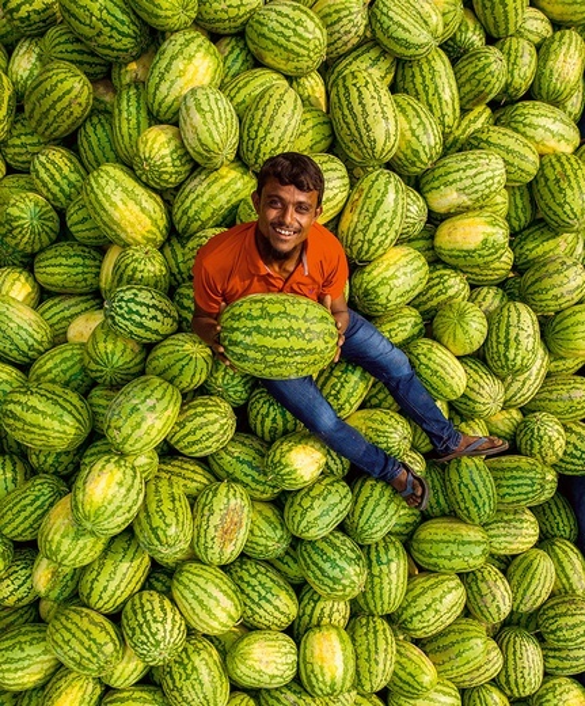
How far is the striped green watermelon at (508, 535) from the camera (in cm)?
363.7
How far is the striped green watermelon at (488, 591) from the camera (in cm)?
353.5
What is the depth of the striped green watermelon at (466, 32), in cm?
392.2
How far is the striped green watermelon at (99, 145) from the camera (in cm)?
361.5
